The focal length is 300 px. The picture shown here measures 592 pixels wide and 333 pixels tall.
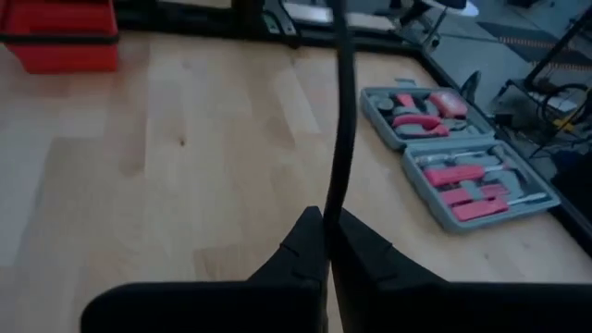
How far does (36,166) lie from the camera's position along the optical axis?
11.09 inches

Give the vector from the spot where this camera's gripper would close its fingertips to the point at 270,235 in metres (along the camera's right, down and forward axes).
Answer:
(-0.038, 0.047, 0.185)

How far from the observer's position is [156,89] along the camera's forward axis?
1.285 ft

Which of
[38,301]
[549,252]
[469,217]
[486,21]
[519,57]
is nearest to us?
[38,301]

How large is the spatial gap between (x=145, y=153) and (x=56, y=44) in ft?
0.553

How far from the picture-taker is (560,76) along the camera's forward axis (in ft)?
9.427

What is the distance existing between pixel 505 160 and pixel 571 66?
154.25 inches

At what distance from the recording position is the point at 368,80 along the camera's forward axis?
544 millimetres

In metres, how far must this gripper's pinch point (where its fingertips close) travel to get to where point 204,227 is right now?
0.203

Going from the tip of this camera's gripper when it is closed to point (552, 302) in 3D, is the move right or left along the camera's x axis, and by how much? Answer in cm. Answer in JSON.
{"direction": "right", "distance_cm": 2.0}

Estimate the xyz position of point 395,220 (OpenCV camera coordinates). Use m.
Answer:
(0.111, 0.060, 0.344)

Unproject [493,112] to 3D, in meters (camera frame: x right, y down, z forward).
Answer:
(1.559, -0.447, 2.376)

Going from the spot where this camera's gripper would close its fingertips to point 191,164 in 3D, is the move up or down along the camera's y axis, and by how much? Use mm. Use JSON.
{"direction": "up", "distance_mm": 23}

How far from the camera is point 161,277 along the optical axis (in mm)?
245

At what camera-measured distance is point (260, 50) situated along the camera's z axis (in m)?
0.520

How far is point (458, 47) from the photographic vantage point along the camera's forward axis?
317.7 centimetres

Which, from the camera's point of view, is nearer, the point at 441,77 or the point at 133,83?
the point at 133,83

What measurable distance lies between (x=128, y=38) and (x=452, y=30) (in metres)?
3.912

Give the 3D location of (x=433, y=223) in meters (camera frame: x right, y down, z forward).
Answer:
(0.161, 0.066, 0.356)

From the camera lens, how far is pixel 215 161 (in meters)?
0.338

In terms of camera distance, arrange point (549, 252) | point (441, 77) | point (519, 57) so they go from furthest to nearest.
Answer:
point (519, 57) → point (441, 77) → point (549, 252)

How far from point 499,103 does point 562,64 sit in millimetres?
1396

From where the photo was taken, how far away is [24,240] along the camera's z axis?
23.8 centimetres

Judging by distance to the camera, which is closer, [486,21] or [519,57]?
[519,57]

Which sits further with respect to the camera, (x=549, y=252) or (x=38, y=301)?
(x=549, y=252)

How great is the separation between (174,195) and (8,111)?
0.203m

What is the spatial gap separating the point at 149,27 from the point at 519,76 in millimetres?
3651
